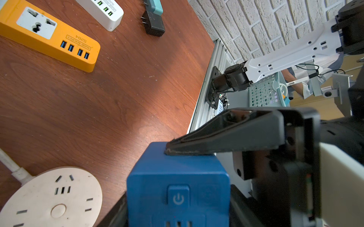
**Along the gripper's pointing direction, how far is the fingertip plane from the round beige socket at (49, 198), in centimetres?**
3.7 cm

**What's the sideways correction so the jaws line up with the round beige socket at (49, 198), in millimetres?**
167 mm to the left

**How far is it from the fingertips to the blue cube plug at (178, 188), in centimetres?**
3.1 cm

